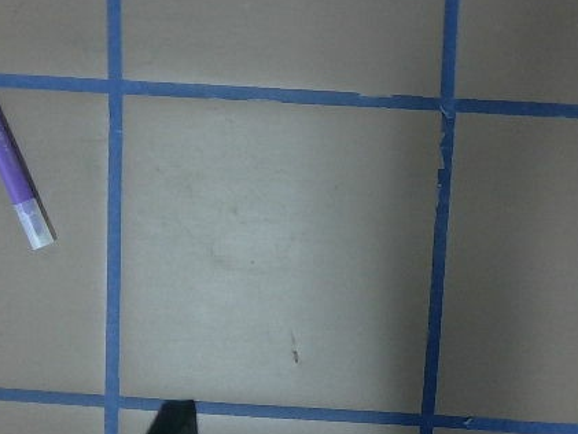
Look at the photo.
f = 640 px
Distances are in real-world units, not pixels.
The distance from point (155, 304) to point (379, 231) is 18cm.
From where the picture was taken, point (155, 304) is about 51cm away.
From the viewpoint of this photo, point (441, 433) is 51cm away.
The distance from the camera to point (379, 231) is 48cm.
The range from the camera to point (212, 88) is 47cm.
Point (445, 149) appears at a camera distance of 46cm.
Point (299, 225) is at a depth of 48cm.
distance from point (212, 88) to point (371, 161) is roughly 13cm
